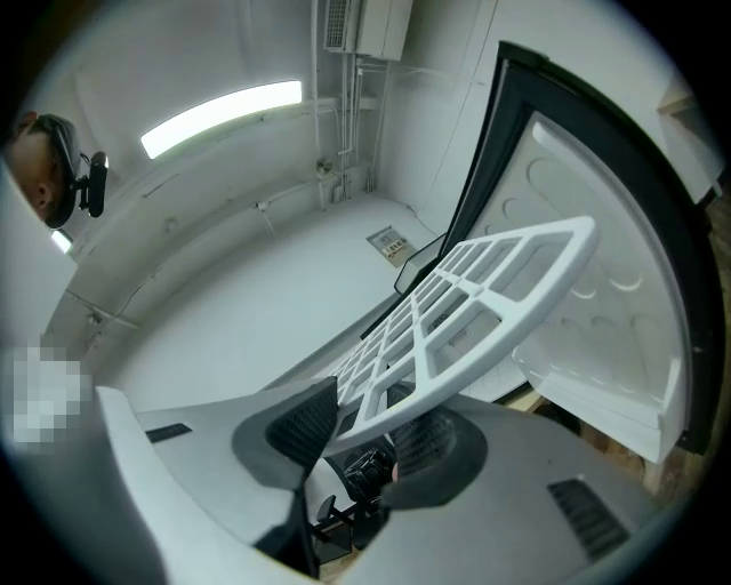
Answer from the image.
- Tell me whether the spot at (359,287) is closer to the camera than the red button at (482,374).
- I can't find the red button in this picture.
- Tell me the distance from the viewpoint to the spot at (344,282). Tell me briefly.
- 1.60 meters or so.
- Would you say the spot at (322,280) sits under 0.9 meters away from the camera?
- no
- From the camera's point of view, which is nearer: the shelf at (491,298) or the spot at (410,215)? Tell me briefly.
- I'd say the shelf at (491,298).
